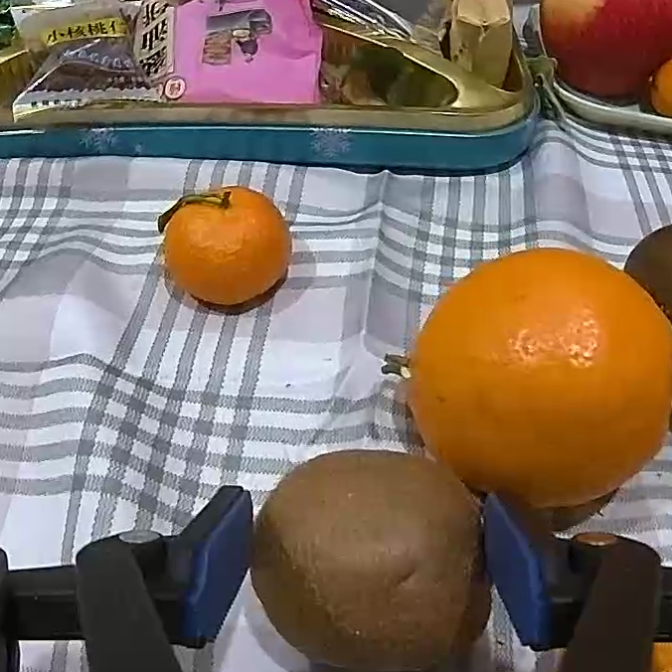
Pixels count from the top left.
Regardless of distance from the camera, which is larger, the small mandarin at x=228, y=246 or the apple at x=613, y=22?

apple

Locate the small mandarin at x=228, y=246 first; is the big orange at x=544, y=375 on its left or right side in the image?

right

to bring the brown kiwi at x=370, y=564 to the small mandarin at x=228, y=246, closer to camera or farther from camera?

farther

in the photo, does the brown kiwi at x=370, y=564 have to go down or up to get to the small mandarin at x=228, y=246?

up

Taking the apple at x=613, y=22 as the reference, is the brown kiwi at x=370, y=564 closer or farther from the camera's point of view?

closer

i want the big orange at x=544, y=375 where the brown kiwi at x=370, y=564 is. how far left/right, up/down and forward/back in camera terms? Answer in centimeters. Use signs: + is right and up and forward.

(-4.1, -3.4, -3.6)

